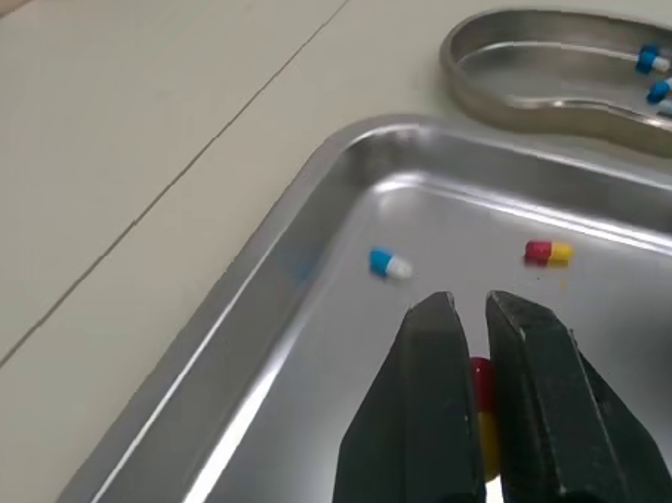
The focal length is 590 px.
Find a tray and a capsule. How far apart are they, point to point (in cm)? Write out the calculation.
Tray: pixel (526, 70), depth ~ 35.8 cm
Capsule: pixel (539, 252), depth ~ 25.1 cm
Gap in the image plane ~ 11.4 cm
Depth gap = 35.8 - 25.1 = 10.7 cm
Straight-line distance = sqrt(gap in the image plane**2 + depth gap**2) = sqrt(11.4**2 + 10.7**2) = 15.6 cm
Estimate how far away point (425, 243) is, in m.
0.26
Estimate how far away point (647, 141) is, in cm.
30.0
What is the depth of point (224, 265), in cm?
24.4
